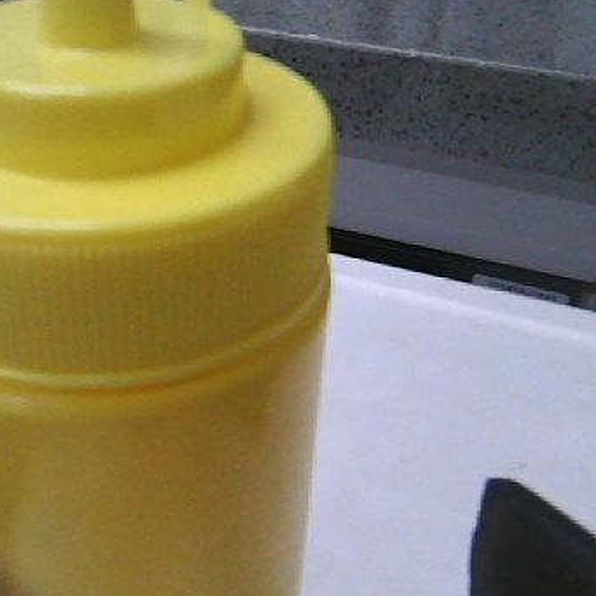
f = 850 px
1. Checking alignment with the bottle at <90, 193>: does the arm go left or right?
Left
